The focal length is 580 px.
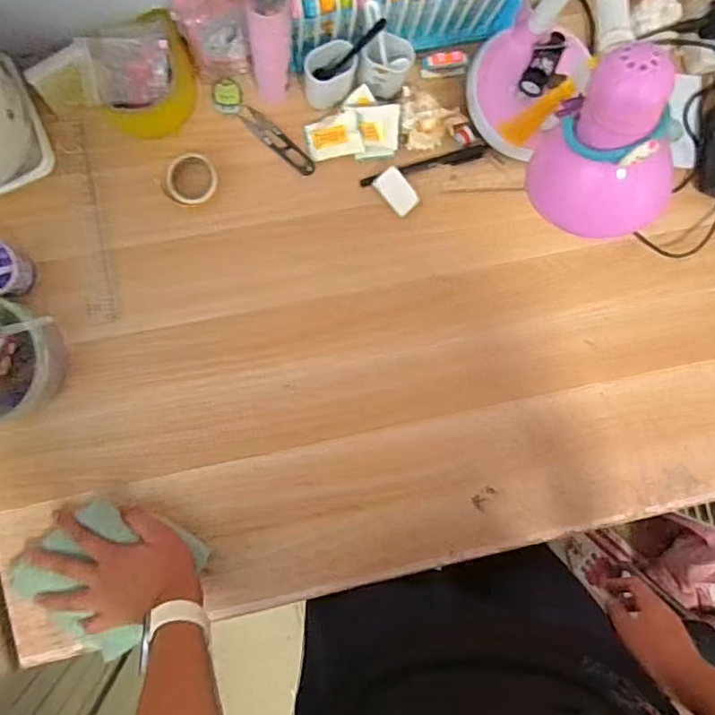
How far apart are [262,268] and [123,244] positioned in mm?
144

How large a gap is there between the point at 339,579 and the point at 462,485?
169 mm

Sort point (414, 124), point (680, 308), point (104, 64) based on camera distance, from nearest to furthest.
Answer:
point (104, 64)
point (414, 124)
point (680, 308)

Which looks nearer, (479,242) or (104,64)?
(104,64)

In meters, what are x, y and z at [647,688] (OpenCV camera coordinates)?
(0.252, 0.288, 0.504)

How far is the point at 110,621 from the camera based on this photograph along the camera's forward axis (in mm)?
555

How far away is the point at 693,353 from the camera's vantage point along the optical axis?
0.665m

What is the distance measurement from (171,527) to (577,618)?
0.415 m

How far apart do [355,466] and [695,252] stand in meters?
0.452

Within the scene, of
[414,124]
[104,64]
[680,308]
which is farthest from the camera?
[680,308]

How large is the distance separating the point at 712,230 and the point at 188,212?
0.580 meters

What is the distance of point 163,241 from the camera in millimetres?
598

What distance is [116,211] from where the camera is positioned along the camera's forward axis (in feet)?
1.952

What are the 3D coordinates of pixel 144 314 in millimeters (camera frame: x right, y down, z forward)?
(-221, -45, 601)

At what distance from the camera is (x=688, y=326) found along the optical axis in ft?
2.176

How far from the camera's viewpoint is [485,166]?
63.3 cm

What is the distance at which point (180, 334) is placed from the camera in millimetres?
608

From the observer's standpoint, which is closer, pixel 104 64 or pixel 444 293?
pixel 104 64

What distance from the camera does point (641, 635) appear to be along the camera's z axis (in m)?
0.548

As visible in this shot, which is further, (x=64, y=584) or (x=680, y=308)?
(x=680, y=308)

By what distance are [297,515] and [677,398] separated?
0.451m

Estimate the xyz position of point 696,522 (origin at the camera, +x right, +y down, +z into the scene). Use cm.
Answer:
(69.8, 34.0, 119.2)

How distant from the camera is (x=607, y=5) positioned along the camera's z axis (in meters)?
0.431
